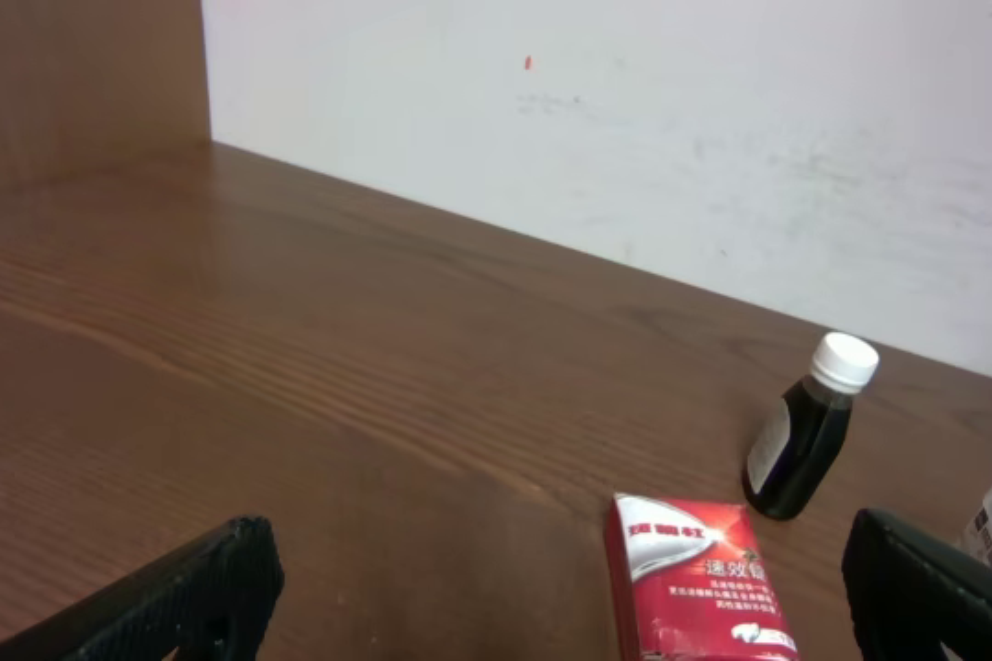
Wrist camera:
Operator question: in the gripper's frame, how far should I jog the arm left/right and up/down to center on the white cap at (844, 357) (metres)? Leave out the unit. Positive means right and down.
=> (0.154, 0.075)
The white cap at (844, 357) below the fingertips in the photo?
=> no
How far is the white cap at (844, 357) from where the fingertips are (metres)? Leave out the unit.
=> 0.264
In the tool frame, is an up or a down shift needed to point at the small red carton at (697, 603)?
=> down
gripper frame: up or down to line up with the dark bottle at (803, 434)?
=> down
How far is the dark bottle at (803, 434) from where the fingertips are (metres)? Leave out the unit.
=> 0.273
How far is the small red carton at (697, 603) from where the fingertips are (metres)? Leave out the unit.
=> 0.183
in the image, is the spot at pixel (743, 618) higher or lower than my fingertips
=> lower
